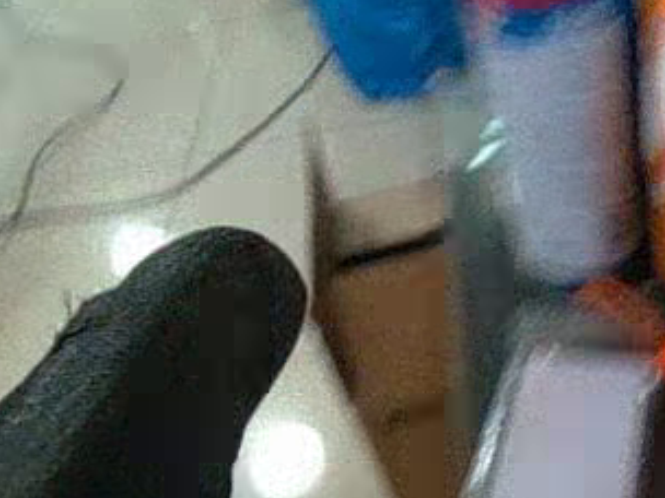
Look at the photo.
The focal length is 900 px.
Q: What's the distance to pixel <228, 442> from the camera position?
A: About 86 millimetres.
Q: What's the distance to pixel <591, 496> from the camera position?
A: About 331 millimetres.
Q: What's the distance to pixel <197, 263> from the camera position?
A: About 90 millimetres.
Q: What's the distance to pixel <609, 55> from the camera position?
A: About 317 millimetres.
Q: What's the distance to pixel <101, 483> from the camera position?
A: About 69 millimetres.
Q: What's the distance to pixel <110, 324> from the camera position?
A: About 80 millimetres.
